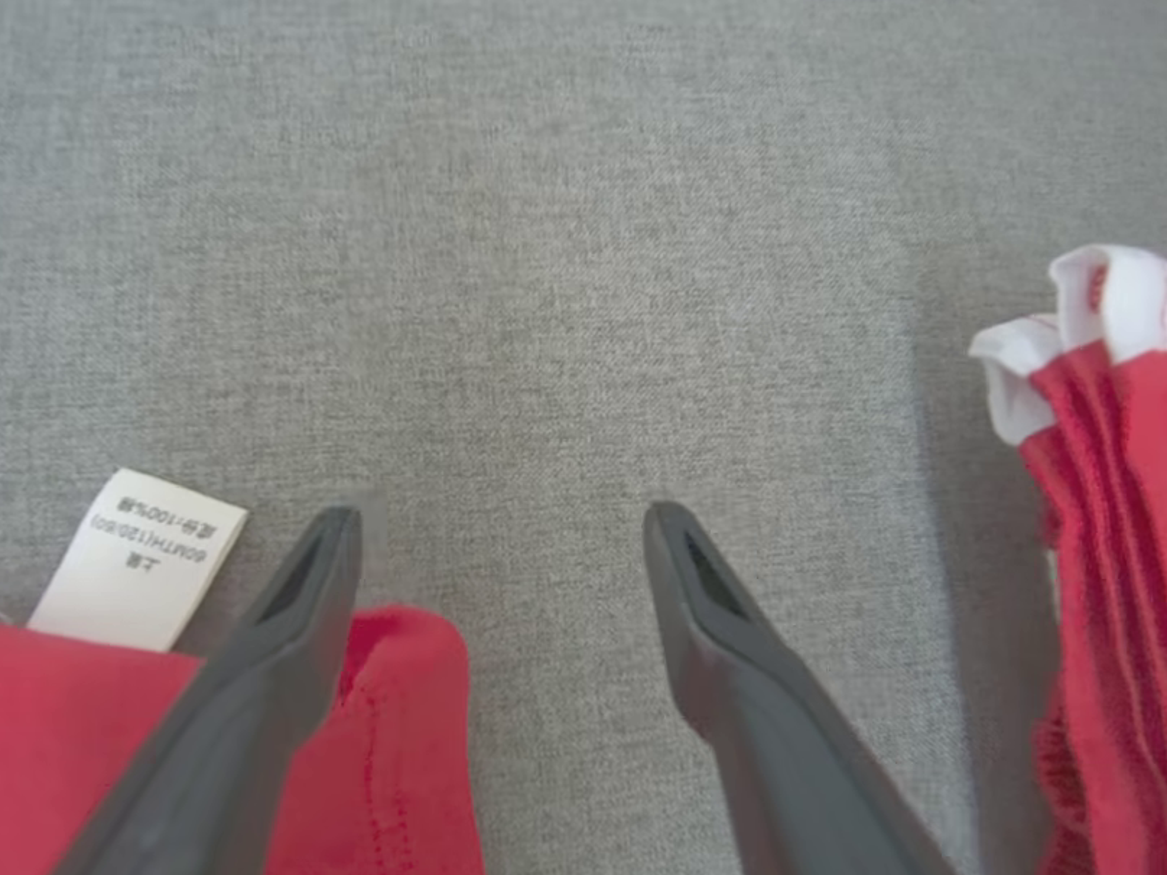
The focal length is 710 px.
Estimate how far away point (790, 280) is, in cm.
15.6
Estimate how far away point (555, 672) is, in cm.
13.8
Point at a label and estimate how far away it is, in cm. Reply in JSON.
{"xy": [156, 533], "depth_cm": 13.2}
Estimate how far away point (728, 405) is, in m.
0.150
